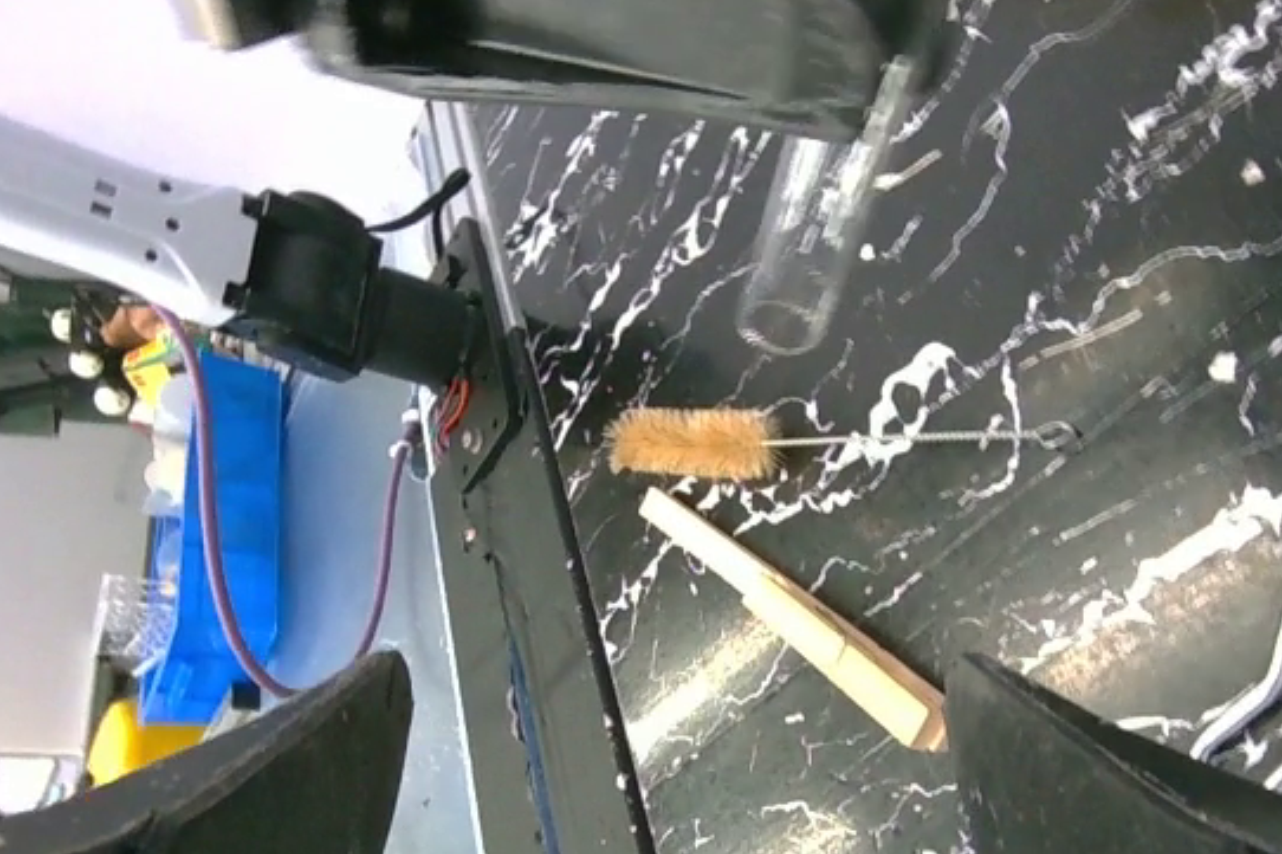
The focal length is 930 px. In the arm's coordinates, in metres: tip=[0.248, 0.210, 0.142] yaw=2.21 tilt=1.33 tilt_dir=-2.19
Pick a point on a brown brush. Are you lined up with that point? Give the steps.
Brown brush: pixel (720, 443)
Where the gripper would land, going straight down: (1102, 727)
Gap right in the image: about -0.118 m
Gap up in the image: about 0.113 m
Image right, in the arm's axes = (cos(yaw), sin(yaw)) = (cos(2.21), sin(2.21)) = (-0.597, 0.803)
Image up, in the arm's axes = (-sin(yaw), cos(yaw)) = (-0.803, -0.597)
Move = gap right * image right + gap up * image up = -0.118 * (-0.597, 0.803) + 0.113 * (-0.803, -0.597) = (-0.020, -0.162) m
Target = tip + move = (0.248, 0.210) + (-0.020, -0.162) = (0.228, 0.048) m
Length of the move = sqrt((-0.020)^2 + (-0.162)^2) = 0.163 m
Lined up (within 0.02 m)? 0.163 >= 0.02, so no
